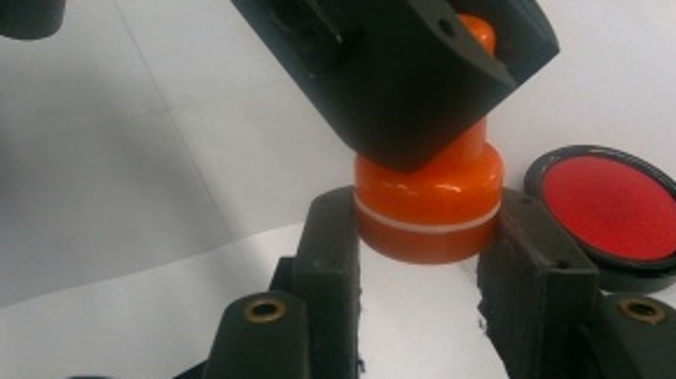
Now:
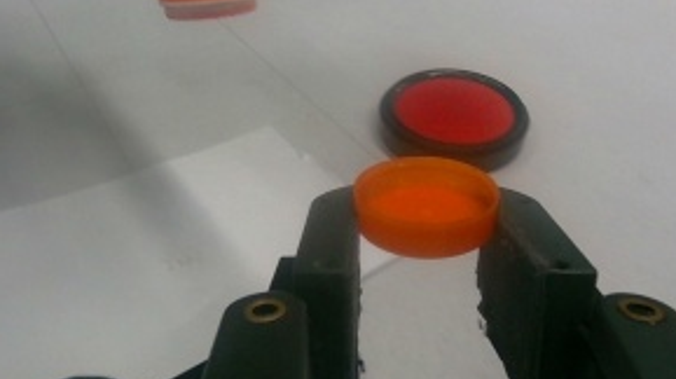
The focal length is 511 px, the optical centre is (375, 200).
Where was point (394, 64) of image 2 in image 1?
[523, 123]
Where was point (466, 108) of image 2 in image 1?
[627, 205]
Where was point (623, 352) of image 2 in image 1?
on the gripper
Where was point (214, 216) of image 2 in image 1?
hidden
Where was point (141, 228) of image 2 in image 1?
hidden
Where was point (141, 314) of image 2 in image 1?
out of view
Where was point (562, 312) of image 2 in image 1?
on the gripper
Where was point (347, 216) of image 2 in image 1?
on the gripper
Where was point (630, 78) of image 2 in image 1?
out of view
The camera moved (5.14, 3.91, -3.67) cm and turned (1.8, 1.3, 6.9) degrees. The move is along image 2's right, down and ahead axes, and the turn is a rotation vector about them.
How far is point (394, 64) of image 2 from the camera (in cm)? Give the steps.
Same point in image 1: (523, 123)
Lens distortion: small
Corrected for the turn = (523, 123) rotated by (-1.8, -1.3, -6.9) degrees = (501, 123)
Disparity in x = 501 - 394 = 107 px
Pixels from centre = 501 - 375 = 126 px
Depth = (focal length * move right - pixels from centre * move ahead) / disparity = (511 * 5.14 - 126 * (-3.67)) / 107 = (2626.54 - (-462.42)) / 107 = 3088.96 / 107 = 28.9 cm
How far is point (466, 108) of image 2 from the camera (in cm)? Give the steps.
Same point in image 1: (627, 205)
Lens distortion: small
Corrected for the turn = (627, 205) rotated by (-1.8, -1.3, -6.9) degrees = (612, 192)
Disparity in x = 612 - 466 = 146 px
Pixels from centre = 612 - 375 = 237 px
Depth = (focal length * move right - pixels from centre * move ahead) / disparity = (511 * 5.14 - 237 * (-3.67)) / 146 = (2626.54 - (-869.79)) / 146 = 3496.33 / 146 = 23.9 cm
